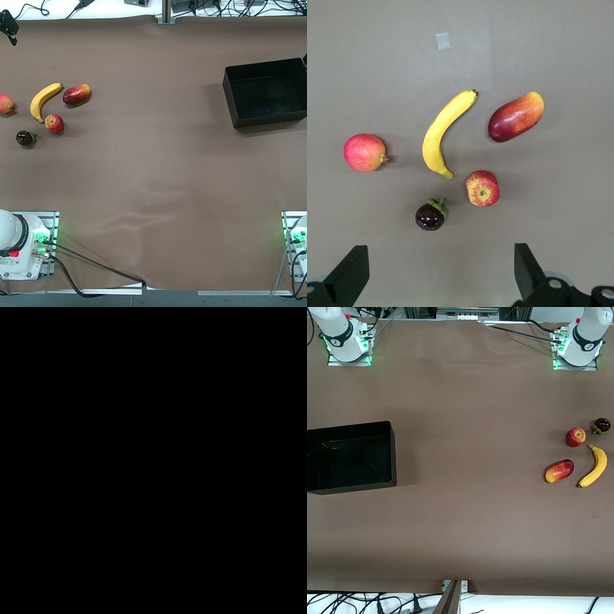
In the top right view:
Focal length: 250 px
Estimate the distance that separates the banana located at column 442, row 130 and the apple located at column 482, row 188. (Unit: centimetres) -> 13.6 cm
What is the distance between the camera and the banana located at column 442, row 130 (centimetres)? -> 48.4 cm
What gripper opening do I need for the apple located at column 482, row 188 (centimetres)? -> 6.0 cm
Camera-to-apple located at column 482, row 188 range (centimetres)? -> 48.2 cm
